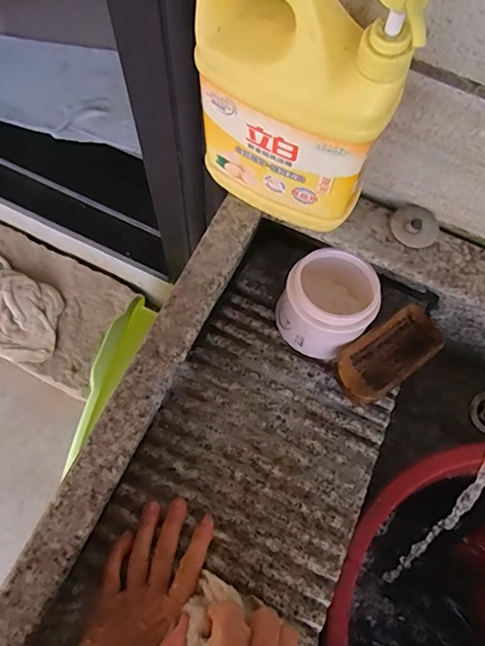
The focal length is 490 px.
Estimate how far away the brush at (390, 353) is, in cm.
51.2
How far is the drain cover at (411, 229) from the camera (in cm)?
48.4
